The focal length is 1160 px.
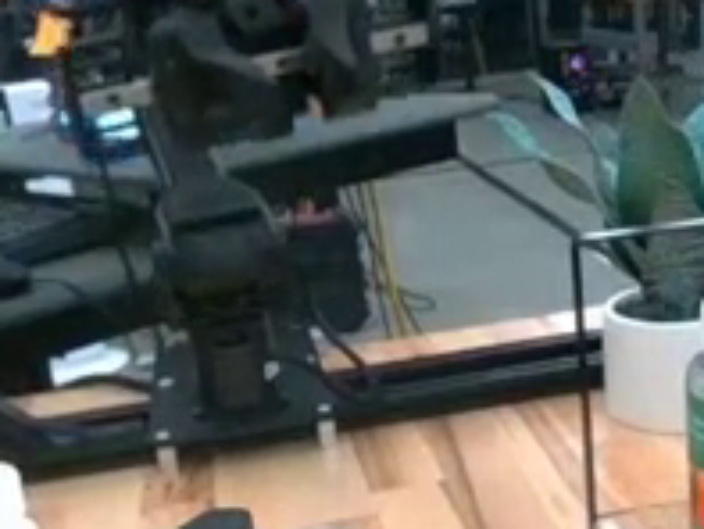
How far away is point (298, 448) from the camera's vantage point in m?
0.773

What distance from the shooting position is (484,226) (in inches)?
159.57

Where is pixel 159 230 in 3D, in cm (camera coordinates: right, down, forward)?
(-12.1, -2.0, 75.4)

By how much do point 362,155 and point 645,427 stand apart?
1.749 ft

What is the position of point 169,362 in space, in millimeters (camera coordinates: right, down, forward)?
(-130, 72, 850)

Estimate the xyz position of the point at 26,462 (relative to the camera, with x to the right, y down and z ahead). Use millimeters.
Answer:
(-212, 131, 770)

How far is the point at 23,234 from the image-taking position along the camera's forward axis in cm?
106.2

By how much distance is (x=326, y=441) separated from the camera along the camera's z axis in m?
0.773

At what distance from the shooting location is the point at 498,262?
362.0cm

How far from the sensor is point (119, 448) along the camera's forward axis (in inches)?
30.54

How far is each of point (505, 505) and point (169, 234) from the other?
0.272 meters

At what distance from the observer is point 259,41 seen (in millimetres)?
559

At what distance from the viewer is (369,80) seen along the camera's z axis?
520 millimetres

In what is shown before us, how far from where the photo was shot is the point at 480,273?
3.508m

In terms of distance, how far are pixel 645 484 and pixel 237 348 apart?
0.921 ft
